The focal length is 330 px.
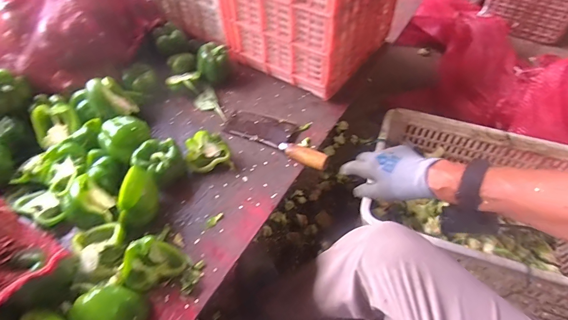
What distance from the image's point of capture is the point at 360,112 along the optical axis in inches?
52.22

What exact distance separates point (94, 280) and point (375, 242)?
1.431 feet

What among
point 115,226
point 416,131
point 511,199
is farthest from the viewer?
point 416,131

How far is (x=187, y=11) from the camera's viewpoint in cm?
91.9

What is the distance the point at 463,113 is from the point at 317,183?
1.854 feet

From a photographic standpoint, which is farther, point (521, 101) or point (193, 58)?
point (521, 101)

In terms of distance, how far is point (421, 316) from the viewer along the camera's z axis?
45.2 cm

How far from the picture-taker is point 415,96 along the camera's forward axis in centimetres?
121.9

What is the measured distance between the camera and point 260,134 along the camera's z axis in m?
0.719

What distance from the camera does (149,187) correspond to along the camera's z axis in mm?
561

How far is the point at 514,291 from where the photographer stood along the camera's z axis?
27.70 inches

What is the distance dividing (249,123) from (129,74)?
303 millimetres

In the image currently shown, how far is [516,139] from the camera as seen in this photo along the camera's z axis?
2.645 feet

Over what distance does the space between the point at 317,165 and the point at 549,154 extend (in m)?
0.596

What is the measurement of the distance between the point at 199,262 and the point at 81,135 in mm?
333

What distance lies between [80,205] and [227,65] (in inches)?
19.08

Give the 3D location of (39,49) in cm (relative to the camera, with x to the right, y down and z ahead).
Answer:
(-52.6, -23.7, 71.8)

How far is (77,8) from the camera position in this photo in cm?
71.9

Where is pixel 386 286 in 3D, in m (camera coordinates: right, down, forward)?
(0.150, 0.185, 0.489)

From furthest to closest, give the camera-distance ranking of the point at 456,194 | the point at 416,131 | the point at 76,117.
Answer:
the point at 416,131
the point at 76,117
the point at 456,194

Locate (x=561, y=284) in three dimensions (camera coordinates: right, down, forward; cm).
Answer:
(49.9, 22.3, 60.0)

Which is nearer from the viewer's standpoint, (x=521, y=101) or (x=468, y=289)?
(x=468, y=289)

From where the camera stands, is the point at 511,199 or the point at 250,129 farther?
the point at 250,129
